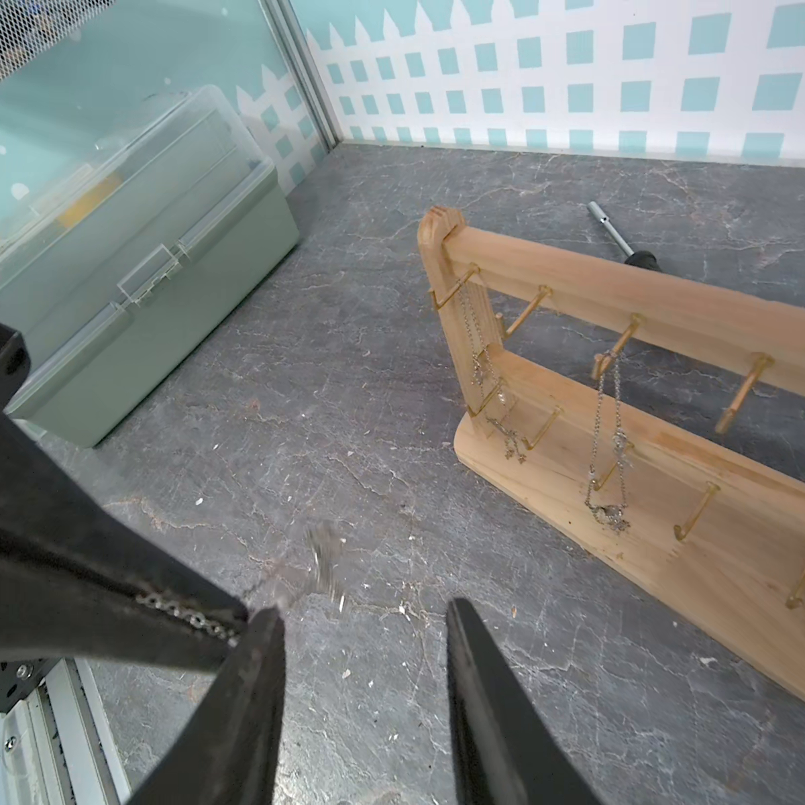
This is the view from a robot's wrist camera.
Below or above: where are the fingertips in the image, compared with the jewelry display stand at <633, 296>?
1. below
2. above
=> 1.
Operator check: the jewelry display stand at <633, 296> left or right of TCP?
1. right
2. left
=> 1.
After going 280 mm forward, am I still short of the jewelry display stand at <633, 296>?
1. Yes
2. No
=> 2.
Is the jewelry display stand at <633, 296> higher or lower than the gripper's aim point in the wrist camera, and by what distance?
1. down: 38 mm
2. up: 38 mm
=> 2.
